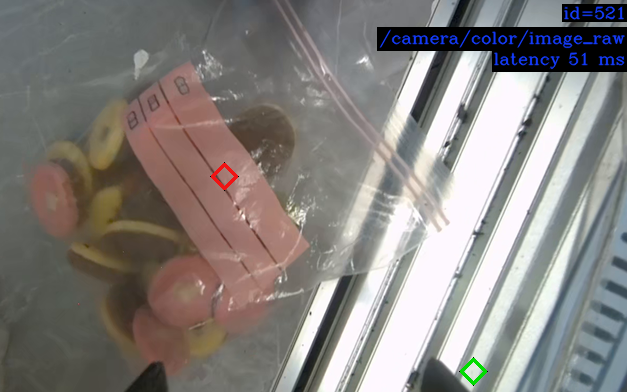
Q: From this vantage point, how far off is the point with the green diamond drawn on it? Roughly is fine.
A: 181 mm
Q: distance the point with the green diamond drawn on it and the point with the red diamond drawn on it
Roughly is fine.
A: 150 mm
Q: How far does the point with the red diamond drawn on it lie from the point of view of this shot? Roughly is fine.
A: 135 mm
